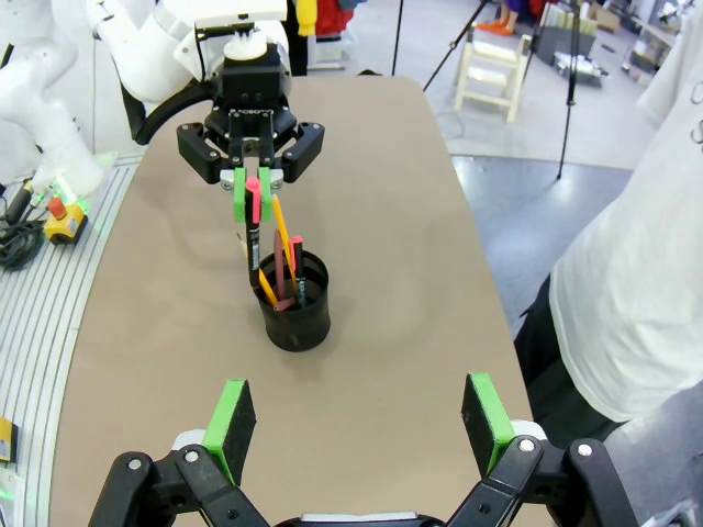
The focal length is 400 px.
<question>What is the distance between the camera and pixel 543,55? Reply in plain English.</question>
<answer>Approximately 328.4 centimetres.</answer>
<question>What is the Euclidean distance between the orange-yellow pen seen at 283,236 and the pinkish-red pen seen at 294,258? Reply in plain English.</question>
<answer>They're about 2.8 centimetres apart.</answer>
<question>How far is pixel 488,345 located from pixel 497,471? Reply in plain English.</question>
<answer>Straight line: 43.2 centimetres.</answer>
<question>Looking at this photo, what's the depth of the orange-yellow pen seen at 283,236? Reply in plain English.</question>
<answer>42.3 centimetres or so.</answer>
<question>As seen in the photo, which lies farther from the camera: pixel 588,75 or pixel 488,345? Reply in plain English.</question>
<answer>Pixel 588,75 is the more distant one.</answer>
